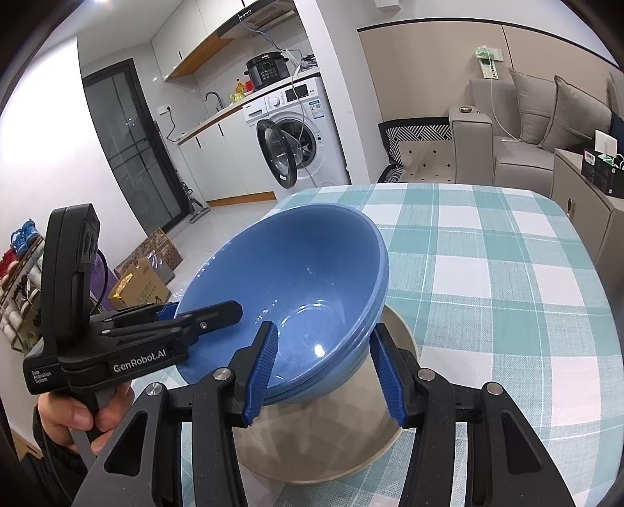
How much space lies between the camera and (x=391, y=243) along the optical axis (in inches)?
14.26

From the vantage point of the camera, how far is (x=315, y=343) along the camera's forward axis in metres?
0.188

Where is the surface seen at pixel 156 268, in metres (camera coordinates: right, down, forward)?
(-1.155, -0.008, 1.365)

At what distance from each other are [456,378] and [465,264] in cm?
16.3

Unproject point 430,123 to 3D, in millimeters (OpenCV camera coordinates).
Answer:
(756, -1036, 1335)

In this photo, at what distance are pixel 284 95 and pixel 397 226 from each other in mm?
1274

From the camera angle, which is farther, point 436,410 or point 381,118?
point 381,118

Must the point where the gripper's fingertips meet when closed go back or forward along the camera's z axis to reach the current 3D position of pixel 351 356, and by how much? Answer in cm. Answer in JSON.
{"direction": "back", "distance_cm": 2.6}

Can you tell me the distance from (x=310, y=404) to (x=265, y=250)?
0.151m

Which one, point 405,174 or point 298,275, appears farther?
point 405,174

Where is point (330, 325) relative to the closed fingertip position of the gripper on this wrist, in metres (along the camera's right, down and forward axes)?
(0.005, 0.009, 0.064)

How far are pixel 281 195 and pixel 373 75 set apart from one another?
117.8cm

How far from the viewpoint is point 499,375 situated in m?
0.165

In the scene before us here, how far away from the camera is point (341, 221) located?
183 millimetres

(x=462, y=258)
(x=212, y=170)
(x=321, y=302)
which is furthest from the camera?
(x=212, y=170)

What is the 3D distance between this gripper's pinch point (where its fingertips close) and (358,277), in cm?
6.2

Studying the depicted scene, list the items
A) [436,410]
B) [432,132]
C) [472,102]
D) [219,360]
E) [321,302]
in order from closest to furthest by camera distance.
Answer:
[436,410] → [219,360] → [321,302] → [472,102] → [432,132]

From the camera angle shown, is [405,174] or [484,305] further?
[405,174]

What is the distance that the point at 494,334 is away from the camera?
0.198 m

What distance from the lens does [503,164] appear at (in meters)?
0.719

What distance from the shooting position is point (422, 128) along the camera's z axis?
4.576 ft

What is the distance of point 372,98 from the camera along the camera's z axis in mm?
1319

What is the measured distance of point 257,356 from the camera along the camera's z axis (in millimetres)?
91

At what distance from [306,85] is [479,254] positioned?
51.61 inches

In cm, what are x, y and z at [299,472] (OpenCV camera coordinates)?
(-1.9, 16.2, 14.0)

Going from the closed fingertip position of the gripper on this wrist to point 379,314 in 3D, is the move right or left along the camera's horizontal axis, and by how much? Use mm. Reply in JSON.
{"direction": "right", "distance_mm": 27}

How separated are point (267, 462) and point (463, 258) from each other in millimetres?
331
